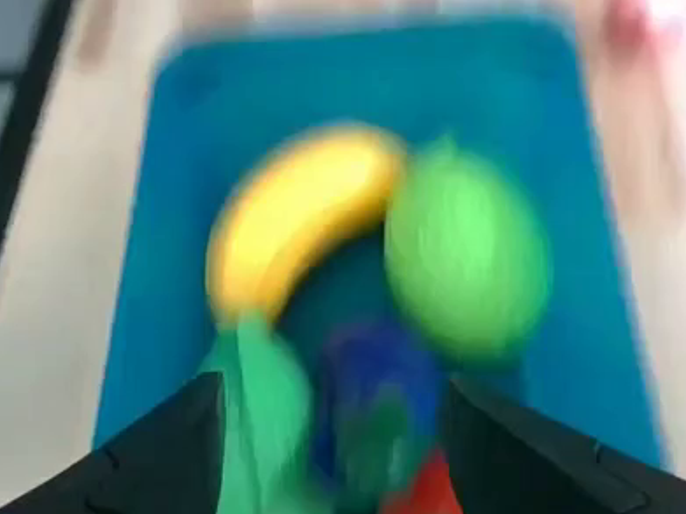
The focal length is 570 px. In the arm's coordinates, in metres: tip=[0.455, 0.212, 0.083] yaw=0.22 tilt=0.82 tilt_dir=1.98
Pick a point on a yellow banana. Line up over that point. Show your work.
Yellow banana: at (307, 202)
Where the gripper would land: (362, 436)
Gap right in the image ≈ -0.014 m
Gap up in the image ≈ 0.076 m
Image right, in the arm's axes = (cos(yaw), sin(yaw)) = (cos(0.22), sin(0.22)) = (0.976, 0.218)
Image up, in the arm's axes = (-sin(yaw), cos(yaw)) = (-0.218, 0.976)
Move = gap right × image right + gap up × image up = -0.014 × (0.976, 0.218) + 0.076 × (-0.218, 0.976) = (-0.030, 0.071) m
New position = tip + move = (0.455, 0.212) + (-0.030, 0.071) = (0.425, 0.283) m
Length of the move = √((-0.030)² + 0.071²) = 0.077 m
Lined up to begin with (within 0.02 m)? 0.077 ≥ 0.02, so no
